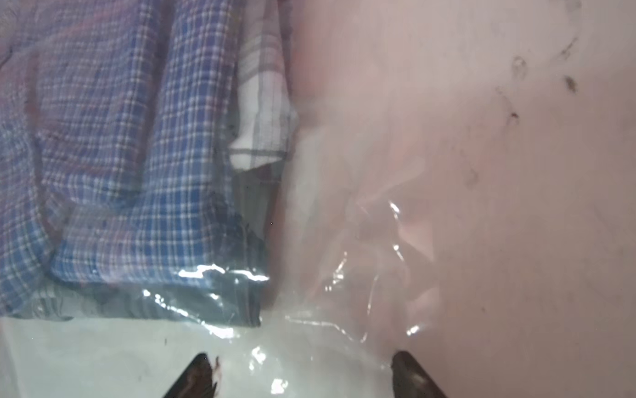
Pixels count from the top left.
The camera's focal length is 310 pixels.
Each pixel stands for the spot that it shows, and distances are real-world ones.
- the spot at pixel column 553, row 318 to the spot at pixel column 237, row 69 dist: 13 cm
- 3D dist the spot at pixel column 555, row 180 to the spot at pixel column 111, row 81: 17 cm
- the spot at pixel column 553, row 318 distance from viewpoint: 9 cm
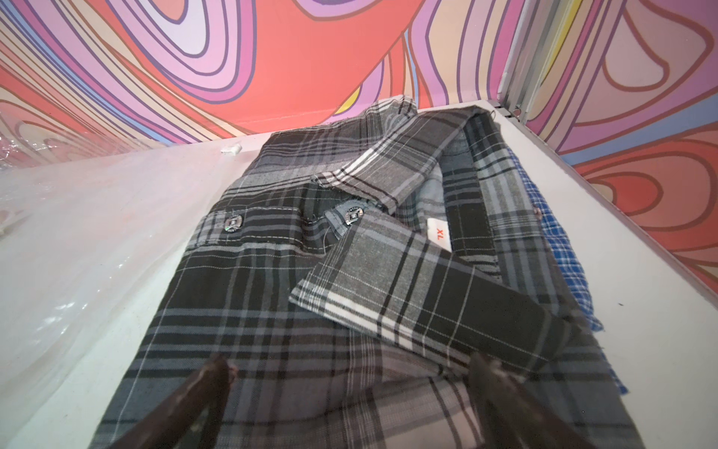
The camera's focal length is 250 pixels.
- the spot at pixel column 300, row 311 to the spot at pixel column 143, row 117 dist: 44 cm
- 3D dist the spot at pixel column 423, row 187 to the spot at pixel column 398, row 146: 4 cm
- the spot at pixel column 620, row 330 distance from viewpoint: 16 cm
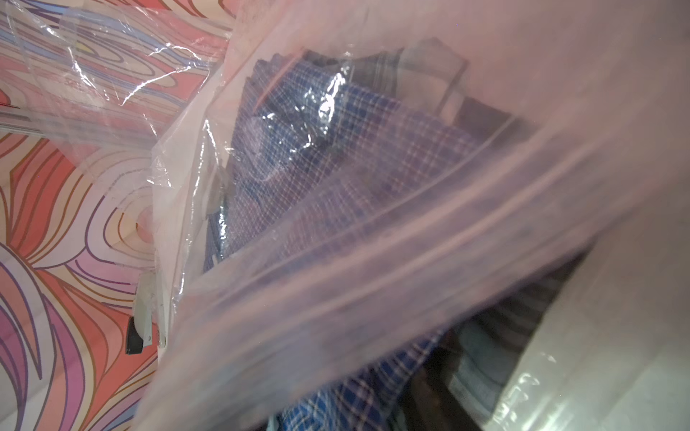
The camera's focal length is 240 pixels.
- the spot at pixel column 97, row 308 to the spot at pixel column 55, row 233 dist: 16 cm
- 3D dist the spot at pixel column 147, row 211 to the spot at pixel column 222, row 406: 68 cm
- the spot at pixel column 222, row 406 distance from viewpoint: 7 cm
